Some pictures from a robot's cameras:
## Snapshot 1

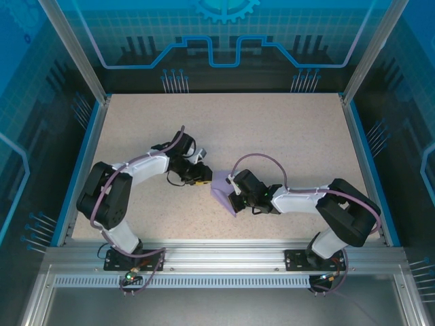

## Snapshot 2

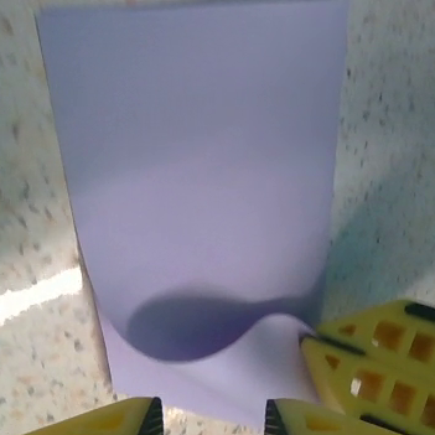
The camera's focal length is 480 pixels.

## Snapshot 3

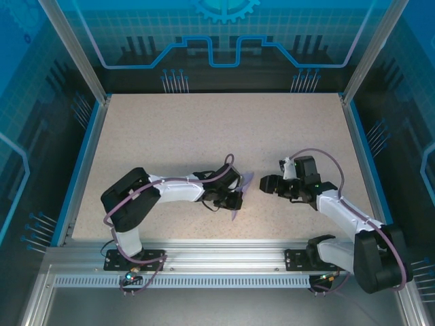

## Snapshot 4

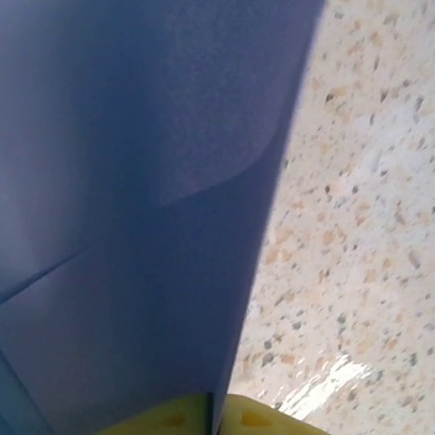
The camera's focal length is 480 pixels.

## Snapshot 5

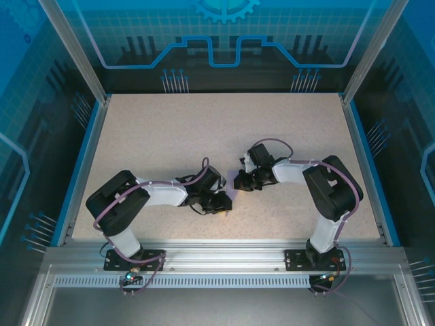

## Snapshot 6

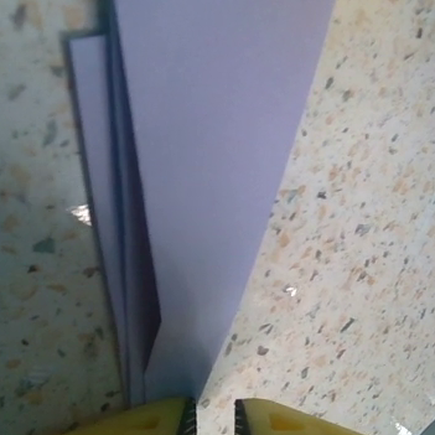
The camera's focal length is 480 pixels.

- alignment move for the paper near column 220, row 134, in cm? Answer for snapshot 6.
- 0.1 centimetres right, 5.4 centimetres up
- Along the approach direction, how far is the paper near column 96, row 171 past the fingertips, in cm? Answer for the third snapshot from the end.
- About 1.1 centimetres
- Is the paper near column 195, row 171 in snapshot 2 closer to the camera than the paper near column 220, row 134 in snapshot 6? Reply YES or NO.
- NO
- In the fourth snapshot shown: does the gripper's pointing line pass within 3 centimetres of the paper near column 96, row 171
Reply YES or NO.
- NO
